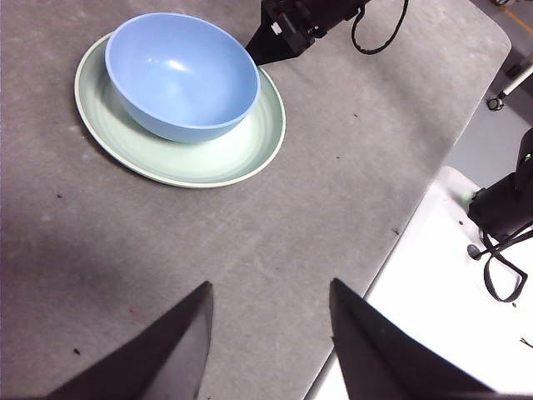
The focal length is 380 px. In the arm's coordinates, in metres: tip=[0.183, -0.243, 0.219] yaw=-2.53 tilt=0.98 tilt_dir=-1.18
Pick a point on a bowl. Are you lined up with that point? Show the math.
Bowl: pixel (179, 70)
Going straight down, the gripper lands at: (193, 382)
Error right in the picture ≈ -0.051 m
Error up in the picture ≈ 0.295 m
Picture right, in the arm's axes = (cos(yaw), sin(yaw)) = (cos(-2.53), sin(-2.53)) = (-0.819, -0.574)
Picture up, in the arm's axes = (-sin(yaw), cos(yaw)) = (0.574, -0.819)
Move = error right × picture right + error up × picture up = -0.051 × (-0.819, -0.574) + 0.295 × (0.574, -0.819) = (0.211, -0.212) m
Goal = tip + move = (0.183, -0.243) + (0.211, -0.212) = (0.394, -0.455) m
Length of the move = √(0.211² + (-0.212)²) = 0.299 m
Lined up (within 0.02 m)? 0.299 ≥ 0.02, so no
